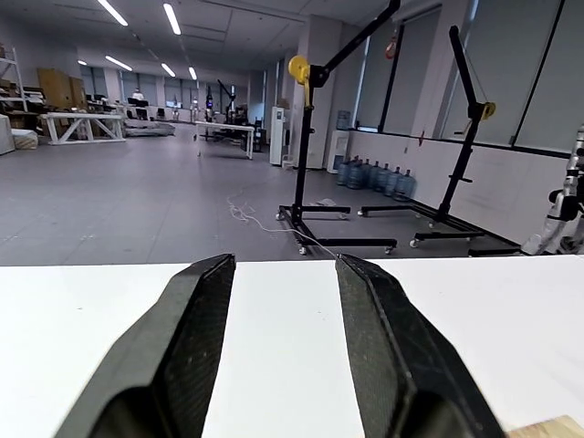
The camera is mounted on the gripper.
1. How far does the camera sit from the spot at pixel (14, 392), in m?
0.260 meters.
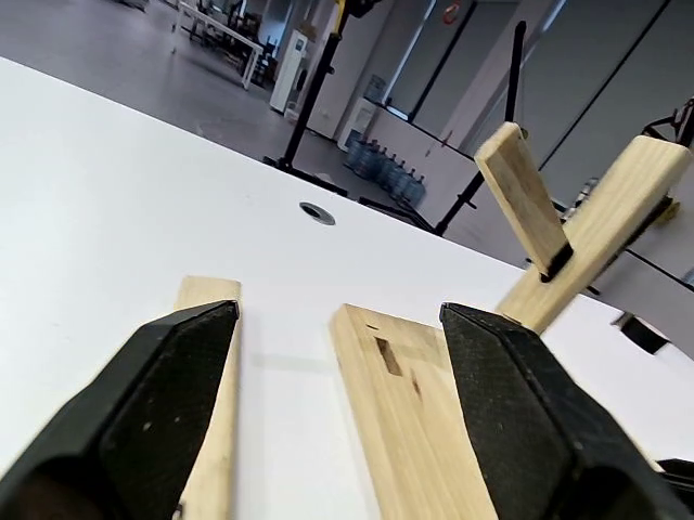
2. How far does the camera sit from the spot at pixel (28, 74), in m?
0.349 meters.
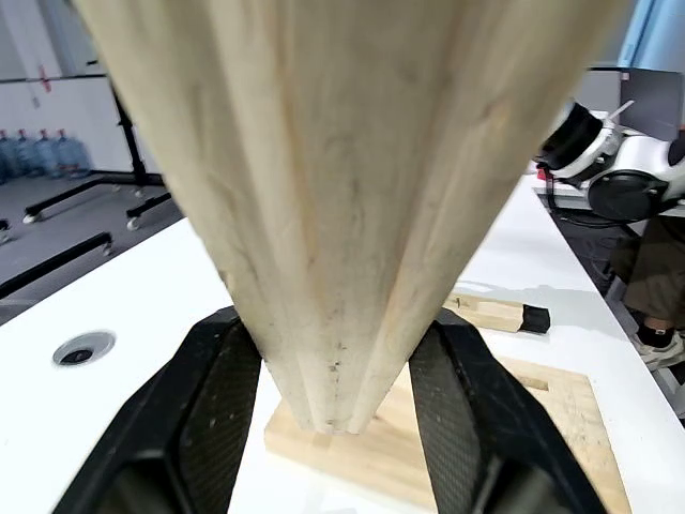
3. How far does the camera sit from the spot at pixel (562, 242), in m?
0.626 meters.
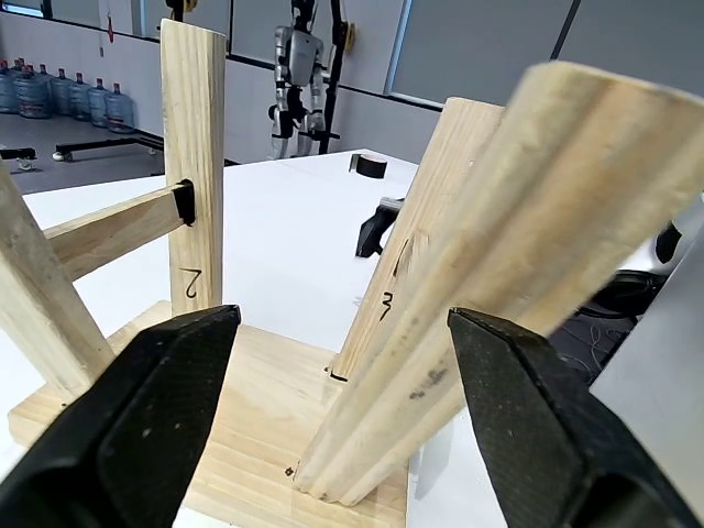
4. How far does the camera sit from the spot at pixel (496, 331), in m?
0.075 meters.
